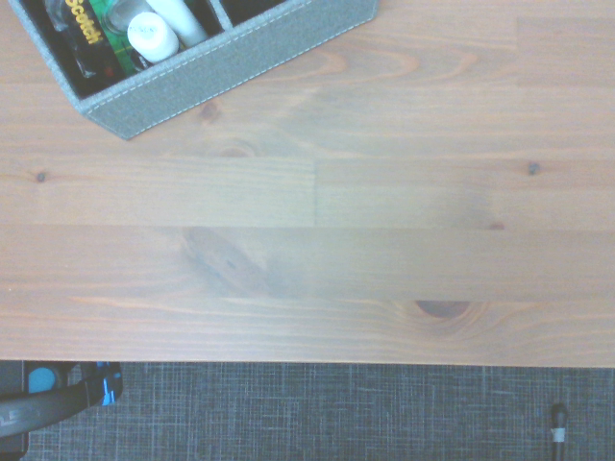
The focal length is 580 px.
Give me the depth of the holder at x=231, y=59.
~329 mm.
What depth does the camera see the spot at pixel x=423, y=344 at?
~367 mm.
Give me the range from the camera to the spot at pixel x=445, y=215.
~372 mm.
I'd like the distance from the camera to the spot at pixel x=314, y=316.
~368 mm.
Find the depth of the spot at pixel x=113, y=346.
~366 mm.
